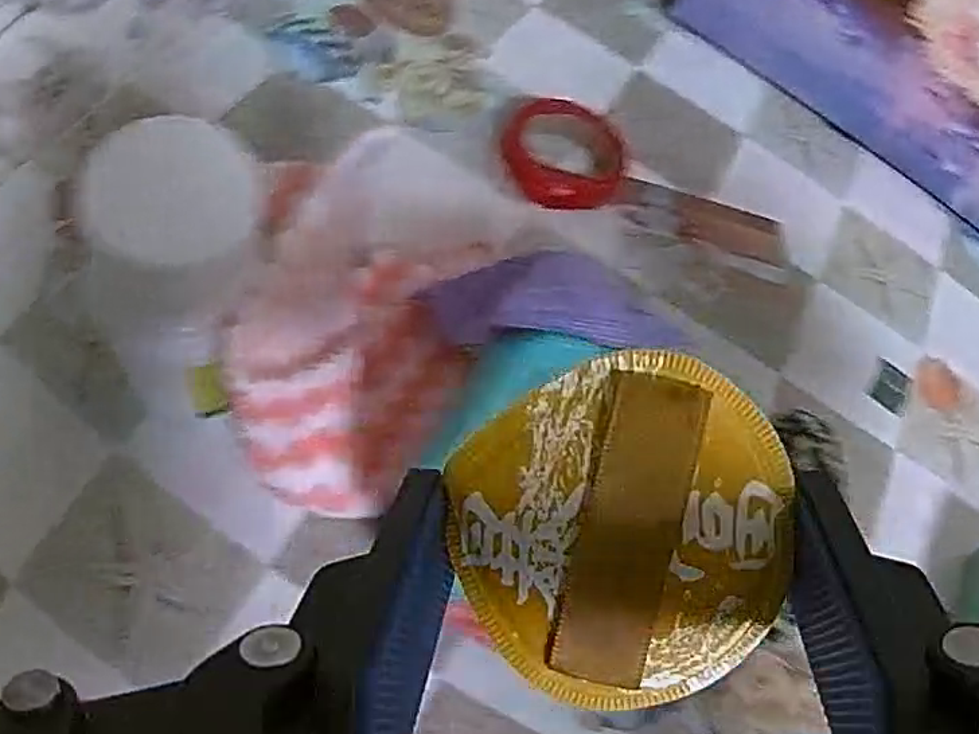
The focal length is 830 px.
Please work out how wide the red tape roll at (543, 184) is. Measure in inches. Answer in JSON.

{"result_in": 2.3}

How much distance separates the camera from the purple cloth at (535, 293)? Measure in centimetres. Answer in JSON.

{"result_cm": 24.0}

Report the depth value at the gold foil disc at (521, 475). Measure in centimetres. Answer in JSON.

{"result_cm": 11.0}

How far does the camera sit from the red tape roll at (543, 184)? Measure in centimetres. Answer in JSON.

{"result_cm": 35.6}

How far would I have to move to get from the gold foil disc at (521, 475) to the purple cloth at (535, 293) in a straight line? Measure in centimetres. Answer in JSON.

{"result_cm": 13.2}

